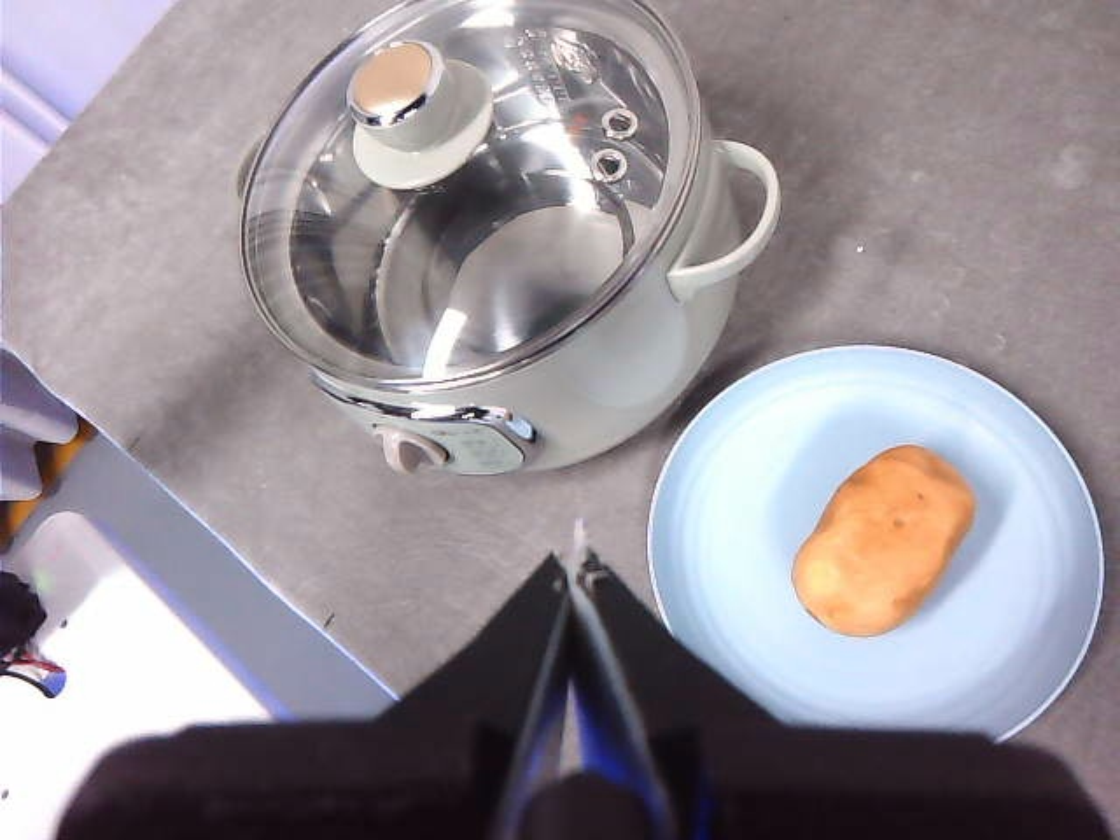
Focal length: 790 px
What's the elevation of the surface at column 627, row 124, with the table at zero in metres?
0.085
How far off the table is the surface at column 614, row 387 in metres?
0.080
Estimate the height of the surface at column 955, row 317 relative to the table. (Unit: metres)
0.000
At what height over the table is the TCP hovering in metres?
0.290
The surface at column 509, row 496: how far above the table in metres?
0.000
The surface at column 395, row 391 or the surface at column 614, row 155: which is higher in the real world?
surface at column 395, row 391
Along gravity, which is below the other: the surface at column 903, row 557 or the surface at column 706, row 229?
surface at column 903, row 557
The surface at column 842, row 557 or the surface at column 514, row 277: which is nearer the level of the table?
surface at column 514, row 277
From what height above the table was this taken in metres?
0.417
